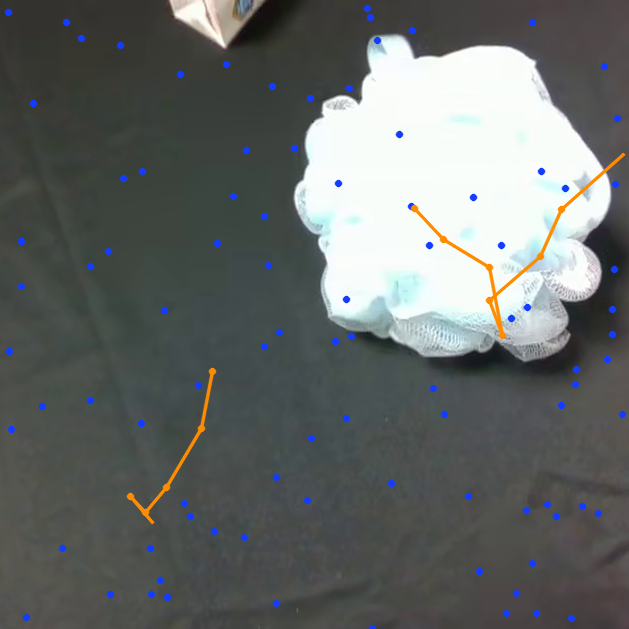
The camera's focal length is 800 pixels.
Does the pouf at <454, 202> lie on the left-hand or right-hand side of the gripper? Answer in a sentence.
Aligning the TCP with the pouf at <454, 202> requires a shift to the right.
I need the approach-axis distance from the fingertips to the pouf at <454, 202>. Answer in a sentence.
The forward distance from the fingertips along the tool axis to the pouf at <454, 202> is 21.9cm.
